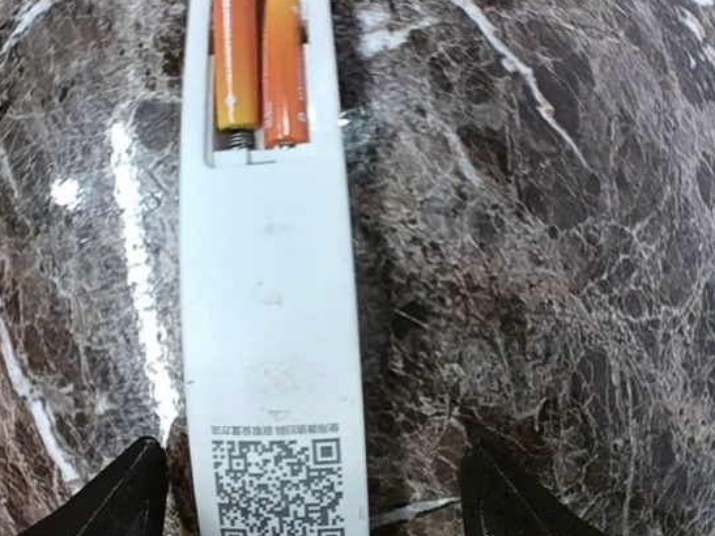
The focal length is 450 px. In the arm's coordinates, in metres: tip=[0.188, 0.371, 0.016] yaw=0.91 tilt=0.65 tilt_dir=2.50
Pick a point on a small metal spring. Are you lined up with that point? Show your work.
Small metal spring: pixel (241, 139)
Where the gripper would land if it went straight down: (316, 465)
Offset right in the image ≈ -0.016 m
Offset up in the image ≈ 0.073 m
Image right, in the arm's axes = (cos(yaw), sin(yaw)) = (cos(0.91), sin(0.91)) = (0.614, 0.790)
Image up, in the arm's axes = (-sin(yaw), cos(yaw)) = (-0.790, 0.614)
Move = offset right * image right + offset up * image up = -0.016 * (0.614, 0.790) + 0.073 * (-0.790, 0.614) = (-0.067, 0.032) m
New position = tip + move = (0.188, 0.371) + (-0.067, 0.032) = (0.121, 0.403) m
Length of the move = sqrt((-0.067)^2 + 0.032^2) = 0.074 m
Lined up (within 0.02 m)? 0.074 >= 0.02, so no
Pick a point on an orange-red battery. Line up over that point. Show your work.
Orange-red battery: pixel (284, 124)
Where the gripper would land if it went straight down: (316, 465)
Offset right in the image ≈ -0.007 m
Offset up in the image ≈ 0.074 m
Image right, in the arm's axes = (cos(yaw), sin(yaw)) = (cos(0.91), sin(0.91)) = (0.614, 0.790)
Image up, in the arm's axes = (-sin(yaw), cos(yaw)) = (-0.790, 0.614)
Move = offset right * image right + offset up * image up = -0.007 * (0.614, 0.790) + 0.074 * (-0.790, 0.614) = (-0.063, 0.040) m
New position = tip + move = (0.188, 0.371) + (-0.063, 0.040) = (0.125, 0.411) m
Length of the move = sqrt((-0.063)^2 + 0.040^2) = 0.075 m
Lined up before moving (within 0.02 m)? 0.075 >= 0.02, so no
